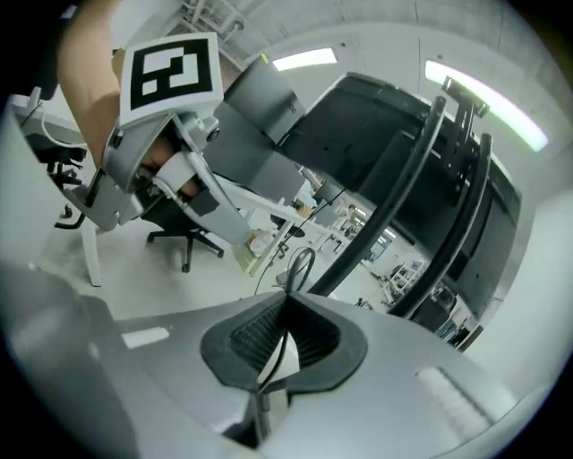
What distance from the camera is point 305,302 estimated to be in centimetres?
8.9

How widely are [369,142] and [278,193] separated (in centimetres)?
54.2

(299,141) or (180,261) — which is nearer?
(299,141)

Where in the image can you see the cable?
(301, 264)

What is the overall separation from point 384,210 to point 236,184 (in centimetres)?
57.6

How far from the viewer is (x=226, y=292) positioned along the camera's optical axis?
35.22 inches

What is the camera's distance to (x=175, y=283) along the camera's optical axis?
665 millimetres

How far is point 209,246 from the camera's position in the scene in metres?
1.15

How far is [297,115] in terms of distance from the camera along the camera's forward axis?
0.63 metres

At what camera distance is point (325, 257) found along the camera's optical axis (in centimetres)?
350.4

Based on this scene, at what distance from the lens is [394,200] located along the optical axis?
0.877 feet

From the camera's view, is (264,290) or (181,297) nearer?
(181,297)

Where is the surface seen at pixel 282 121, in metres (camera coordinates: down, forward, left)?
(-0.554, 0.607, 0.036)

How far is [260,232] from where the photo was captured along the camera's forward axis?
1.25 meters

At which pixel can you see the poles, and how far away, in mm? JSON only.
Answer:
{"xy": [404, 197], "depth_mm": 260}

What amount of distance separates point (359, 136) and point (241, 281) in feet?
4.08

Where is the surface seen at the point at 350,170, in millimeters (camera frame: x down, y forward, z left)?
(-181, 399, -200)

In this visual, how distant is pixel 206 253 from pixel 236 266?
0.30 metres

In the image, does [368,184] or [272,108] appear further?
[272,108]
